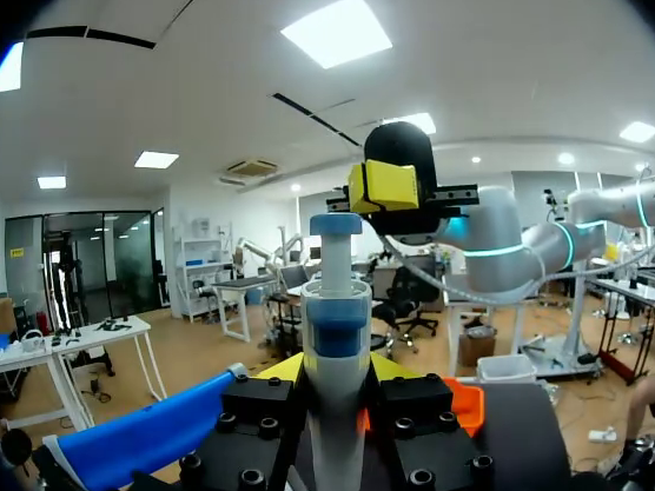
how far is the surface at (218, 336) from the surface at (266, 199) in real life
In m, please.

The segment joining the surface at (266, 199) and the surface at (218, 336) has a length of 3.75 meters.

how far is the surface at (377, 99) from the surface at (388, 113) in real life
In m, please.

The segment joining the surface at (388, 113) and the surface at (377, 99) has a length of 0.35 meters.

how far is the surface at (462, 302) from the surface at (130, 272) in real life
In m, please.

The segment joining the surface at (130, 272) and the surface at (462, 302) has a length of 6.03 meters.

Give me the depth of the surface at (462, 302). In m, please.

The distance from the camera to the surface at (462, 302) is 1.50 meters.

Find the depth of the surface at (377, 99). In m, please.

Seen from the camera, the surface at (377, 99) lies at a depth of 2.22 meters.

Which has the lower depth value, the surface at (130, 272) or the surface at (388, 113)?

Out of the surface at (130, 272) and the surface at (388, 113), closest to the camera is the surface at (388, 113).

